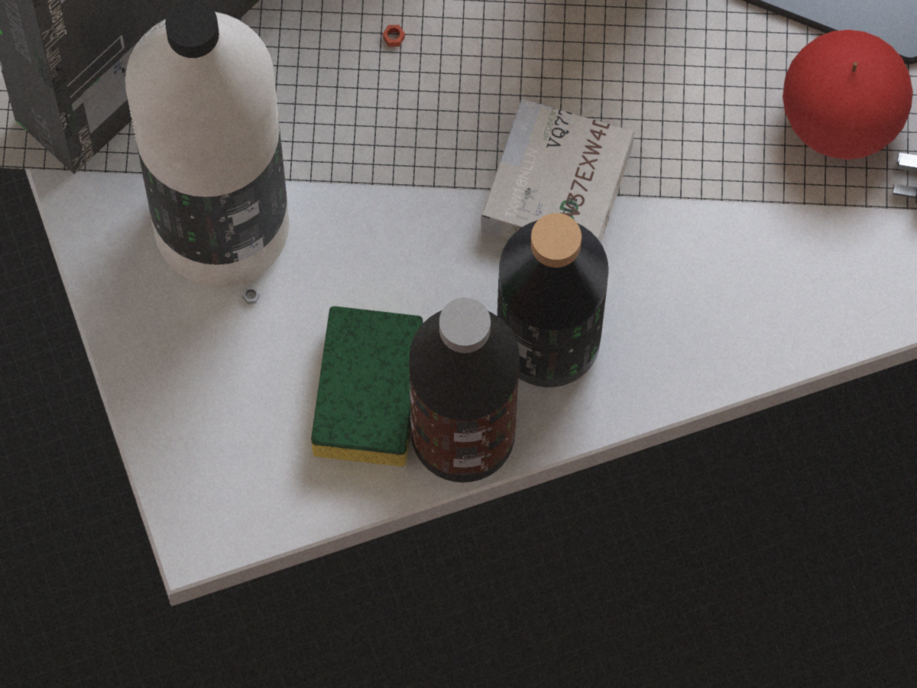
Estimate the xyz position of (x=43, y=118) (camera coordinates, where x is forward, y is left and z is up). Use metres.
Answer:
(2.400, 0.265, 0.144)

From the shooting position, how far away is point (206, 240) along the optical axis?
7.709ft

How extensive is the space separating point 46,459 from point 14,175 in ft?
0.861

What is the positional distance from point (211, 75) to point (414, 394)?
0.244m

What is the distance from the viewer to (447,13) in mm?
2493

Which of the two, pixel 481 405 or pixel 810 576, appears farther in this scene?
pixel 810 576

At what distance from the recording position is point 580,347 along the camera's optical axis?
234.9 cm

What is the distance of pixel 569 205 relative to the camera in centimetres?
241.7

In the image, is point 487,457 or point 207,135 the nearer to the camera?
point 207,135

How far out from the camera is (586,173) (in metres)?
2.424

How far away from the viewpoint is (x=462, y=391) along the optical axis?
2.237 m

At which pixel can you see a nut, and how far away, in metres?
(247, 291), 2.423 metres

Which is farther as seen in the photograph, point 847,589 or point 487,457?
point 847,589

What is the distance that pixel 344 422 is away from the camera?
2.364m

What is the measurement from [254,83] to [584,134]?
306 mm

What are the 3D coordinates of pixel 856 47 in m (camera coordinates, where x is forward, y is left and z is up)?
(2.404, -0.254, 0.189)

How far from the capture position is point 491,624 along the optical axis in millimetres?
3143

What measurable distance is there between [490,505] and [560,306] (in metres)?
0.912
